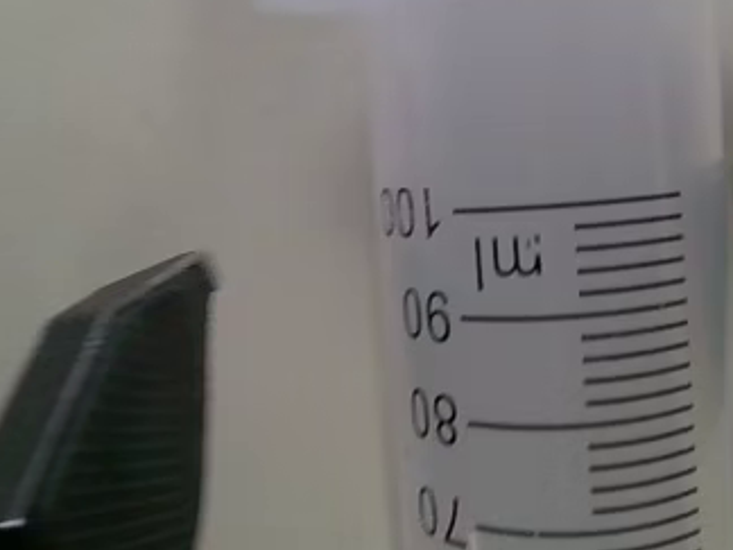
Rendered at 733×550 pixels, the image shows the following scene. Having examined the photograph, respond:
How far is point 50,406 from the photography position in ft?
0.23

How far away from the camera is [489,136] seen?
0.08 meters

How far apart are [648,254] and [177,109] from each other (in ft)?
0.22

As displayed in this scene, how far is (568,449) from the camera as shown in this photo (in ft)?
0.29

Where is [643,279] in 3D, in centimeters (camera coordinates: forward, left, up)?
(8.7, -2.7, 0.0)

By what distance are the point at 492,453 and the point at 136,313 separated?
0.04m

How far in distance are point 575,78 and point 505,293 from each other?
0.02 m

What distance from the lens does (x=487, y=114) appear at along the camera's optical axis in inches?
3.29

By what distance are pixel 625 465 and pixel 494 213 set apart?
0.093 ft

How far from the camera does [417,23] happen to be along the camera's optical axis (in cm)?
8.4

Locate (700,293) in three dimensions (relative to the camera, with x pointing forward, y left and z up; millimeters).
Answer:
(90, -34, -2)

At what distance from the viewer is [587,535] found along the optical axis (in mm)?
91

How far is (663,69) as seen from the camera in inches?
3.36

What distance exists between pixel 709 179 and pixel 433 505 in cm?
4.4

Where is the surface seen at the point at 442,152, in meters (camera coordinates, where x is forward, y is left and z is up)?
(0.086, -0.007, 0.012)

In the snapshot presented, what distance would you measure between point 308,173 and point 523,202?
0.119 ft

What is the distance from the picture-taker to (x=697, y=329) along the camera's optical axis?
9.0 centimetres

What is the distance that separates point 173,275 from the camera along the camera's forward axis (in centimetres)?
9.7
